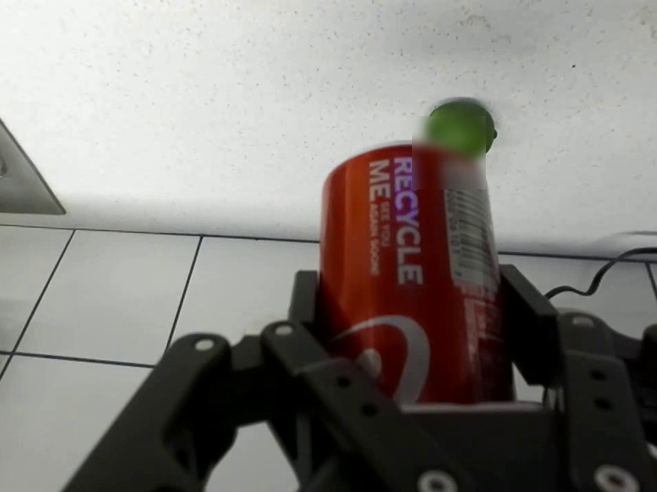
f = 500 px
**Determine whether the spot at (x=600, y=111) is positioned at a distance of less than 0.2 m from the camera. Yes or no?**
No

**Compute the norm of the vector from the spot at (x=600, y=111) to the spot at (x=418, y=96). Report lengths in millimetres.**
Roughly 173 mm

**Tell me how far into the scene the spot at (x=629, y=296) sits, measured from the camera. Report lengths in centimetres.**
Roughly 64.7 cm

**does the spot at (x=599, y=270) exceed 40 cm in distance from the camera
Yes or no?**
Yes

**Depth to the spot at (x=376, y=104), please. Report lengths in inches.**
Roughly 20.2 in

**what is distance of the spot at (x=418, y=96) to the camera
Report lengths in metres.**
Roughly 0.499 m

